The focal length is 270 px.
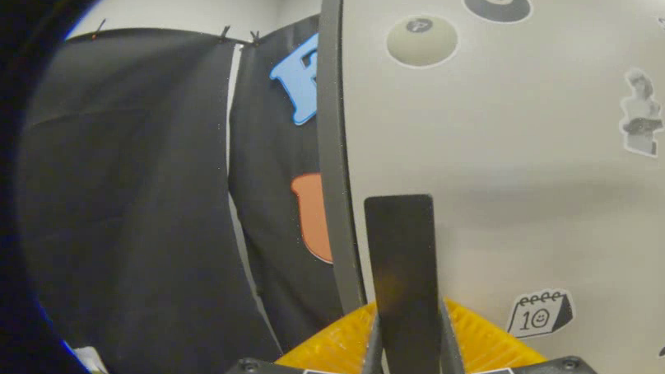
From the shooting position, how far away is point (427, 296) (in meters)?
0.106

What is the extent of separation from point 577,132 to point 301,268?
2.823ft

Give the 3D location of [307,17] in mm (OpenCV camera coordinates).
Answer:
(-171, -834, 952)

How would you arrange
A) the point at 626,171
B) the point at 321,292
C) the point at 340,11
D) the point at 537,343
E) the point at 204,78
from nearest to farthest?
the point at 626,171 < the point at 537,343 < the point at 340,11 < the point at 321,292 < the point at 204,78

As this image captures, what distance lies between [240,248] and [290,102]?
662 mm

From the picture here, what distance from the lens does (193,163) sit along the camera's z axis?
0.952 m

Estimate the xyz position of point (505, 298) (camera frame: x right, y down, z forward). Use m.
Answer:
(0.094, 0.073, 0.116)

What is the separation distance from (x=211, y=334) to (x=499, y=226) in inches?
43.14

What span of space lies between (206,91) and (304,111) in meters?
0.516

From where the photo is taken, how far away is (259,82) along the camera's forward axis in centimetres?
105.6

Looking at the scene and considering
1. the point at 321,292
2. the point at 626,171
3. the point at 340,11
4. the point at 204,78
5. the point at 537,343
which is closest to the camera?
the point at 626,171

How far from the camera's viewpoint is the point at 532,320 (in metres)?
0.107

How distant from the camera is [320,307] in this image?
806mm

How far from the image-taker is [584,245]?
0.305 feet

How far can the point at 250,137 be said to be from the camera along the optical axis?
40.74 inches

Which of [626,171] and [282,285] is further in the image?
[282,285]

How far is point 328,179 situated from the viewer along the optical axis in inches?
6.42

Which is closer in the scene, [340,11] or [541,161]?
[541,161]

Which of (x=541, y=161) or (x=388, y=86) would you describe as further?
(x=388, y=86)

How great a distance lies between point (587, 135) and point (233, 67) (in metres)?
1.362

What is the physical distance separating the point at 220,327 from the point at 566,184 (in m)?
1.136

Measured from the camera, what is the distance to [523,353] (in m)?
0.059

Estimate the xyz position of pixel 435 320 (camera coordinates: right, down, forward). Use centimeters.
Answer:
(4.5, 7.2, 10.5)
